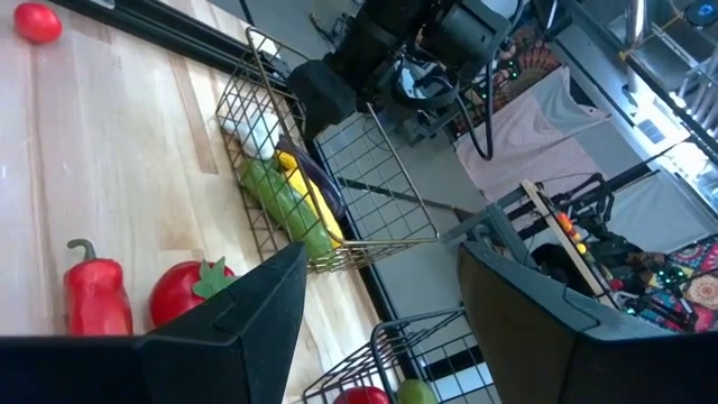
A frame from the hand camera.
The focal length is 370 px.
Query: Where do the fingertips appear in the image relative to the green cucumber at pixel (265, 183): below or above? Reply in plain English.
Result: The fingertips appear below the green cucumber at pixel (265, 183) in the image.
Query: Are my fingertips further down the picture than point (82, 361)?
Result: No.
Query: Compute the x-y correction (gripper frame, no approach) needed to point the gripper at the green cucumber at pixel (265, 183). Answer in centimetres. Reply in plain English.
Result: To center the green cucumber at pixel (265, 183) on the tool axis, the gripper moves 11.5 centimeters to the left and 7.5 centimeters down.
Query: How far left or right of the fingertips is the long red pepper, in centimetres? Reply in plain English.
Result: The left/right displacement of the long red pepper relative to the tool tip is 17.9 centimeters to the left.
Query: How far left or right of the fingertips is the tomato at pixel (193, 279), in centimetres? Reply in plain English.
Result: The left/right displacement of the tomato at pixel (193, 279) relative to the tool tip is 12.7 centimeters to the left.
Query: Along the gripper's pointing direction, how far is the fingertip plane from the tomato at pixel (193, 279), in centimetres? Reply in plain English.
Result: Along where the gripper points, the separation between its tips and the tomato at pixel (193, 279) is 12.8 centimeters.
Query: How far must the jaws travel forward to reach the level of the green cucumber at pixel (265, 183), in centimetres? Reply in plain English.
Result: The remaining forward travel before the fingers are even with the green cucumber at pixel (265, 183) is 30.4 centimeters.
